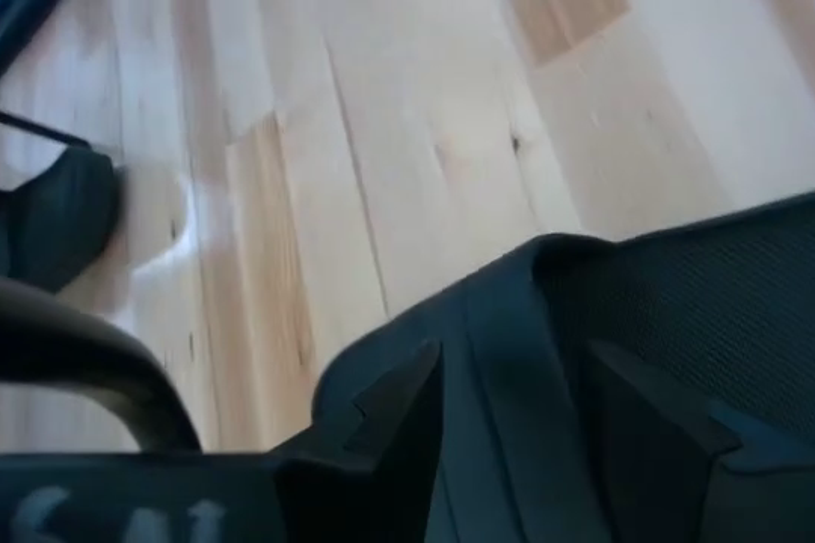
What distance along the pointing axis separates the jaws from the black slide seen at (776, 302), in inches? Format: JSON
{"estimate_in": 0.4}
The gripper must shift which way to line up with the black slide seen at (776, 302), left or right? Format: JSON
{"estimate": "right"}
